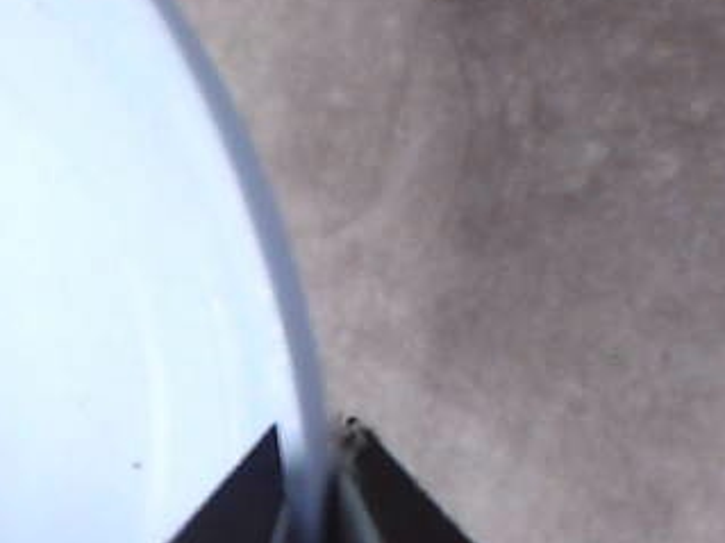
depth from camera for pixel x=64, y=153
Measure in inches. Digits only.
6.2

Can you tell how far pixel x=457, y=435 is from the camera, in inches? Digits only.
14.3

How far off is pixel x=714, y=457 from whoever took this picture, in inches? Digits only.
12.4

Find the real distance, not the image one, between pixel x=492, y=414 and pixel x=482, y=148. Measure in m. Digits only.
0.091

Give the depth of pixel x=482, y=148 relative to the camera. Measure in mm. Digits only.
349

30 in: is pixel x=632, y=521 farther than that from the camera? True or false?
False

